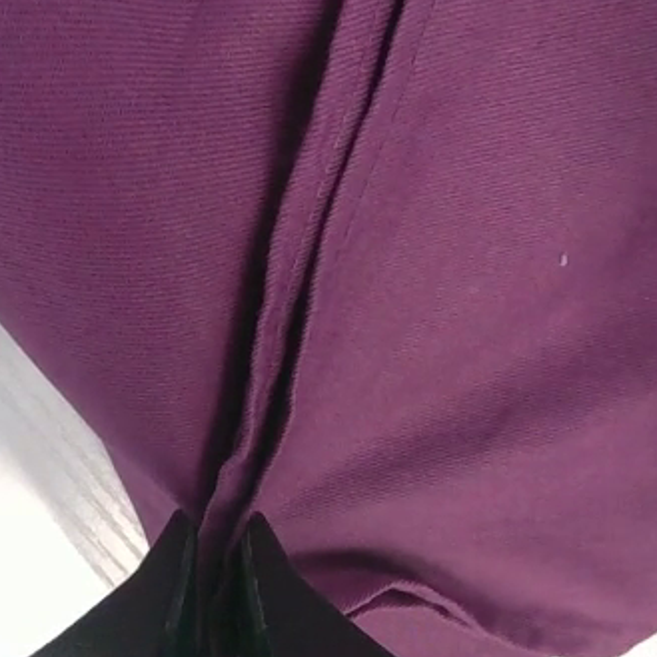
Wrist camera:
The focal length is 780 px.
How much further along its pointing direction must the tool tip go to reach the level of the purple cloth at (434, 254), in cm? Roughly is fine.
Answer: 3 cm.
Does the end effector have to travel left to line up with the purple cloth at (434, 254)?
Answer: No.
